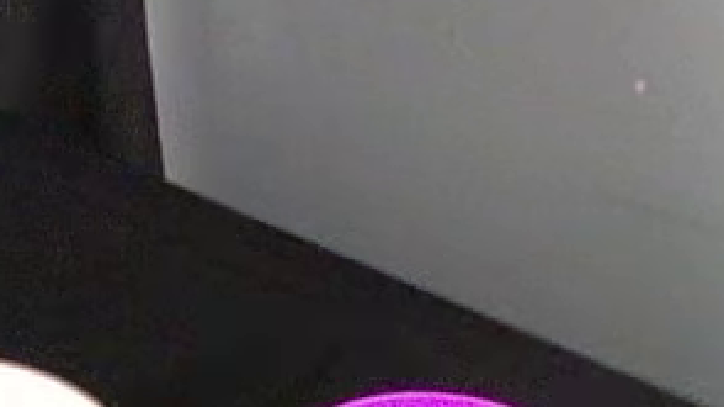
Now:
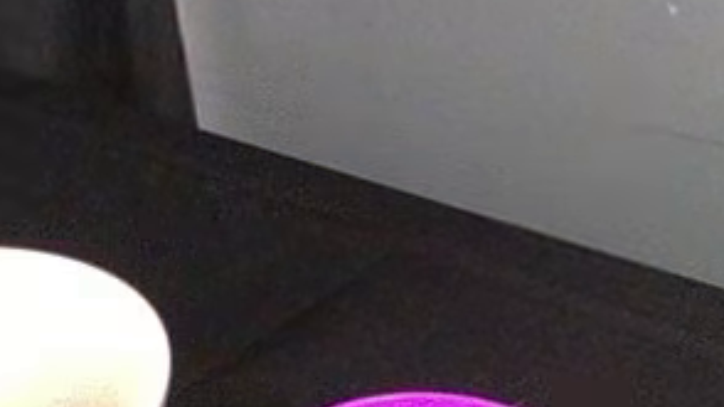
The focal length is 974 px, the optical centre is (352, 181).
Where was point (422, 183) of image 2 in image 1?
[383, 229]
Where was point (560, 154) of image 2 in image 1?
[521, 213]
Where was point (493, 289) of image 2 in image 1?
[455, 385]
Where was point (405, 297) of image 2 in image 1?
[368, 389]
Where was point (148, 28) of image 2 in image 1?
[120, 58]
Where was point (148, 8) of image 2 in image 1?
[121, 38]
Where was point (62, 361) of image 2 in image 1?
out of view
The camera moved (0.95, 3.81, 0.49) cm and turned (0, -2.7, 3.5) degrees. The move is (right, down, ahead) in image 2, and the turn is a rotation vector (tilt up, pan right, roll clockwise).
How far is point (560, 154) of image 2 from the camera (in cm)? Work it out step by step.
Match in image 1: (521, 213)
Lens distortion: small
With the camera's turn undone = (521, 213) rotated by (0, 2.7, -3.5) degrees = (570, 201)
Disparity in y = 201 - 154 = 47 px
Pixels from centre = 201 - 181 = 20 px
Depth = (focal length × move down - pixels from centre × move ahead) / disparity = (974 × 3.81 - 20 × 0.49) / 47 = (3710.94 - 9.8) / 47 = 3701.14 / 47 = 78.7 cm
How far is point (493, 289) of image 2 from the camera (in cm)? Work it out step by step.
Match in image 1: (455, 385)
Lens distortion: small
With the camera's turn undone = (455, 385) rotated by (0, 2.7, -3.5) degrees = (514, 378)
Disparity in y = 378 - 289 = 89 px
Pixels from centre = 378 - 181 = 197 px
Depth = (focal length × move down - pixels from centre × move ahead) / disparity = (974 × 3.81 - 197 × 0.49) / 89 = (3710.94 - 96.53) / 89 = 3614.41 / 89 = 40.6 cm
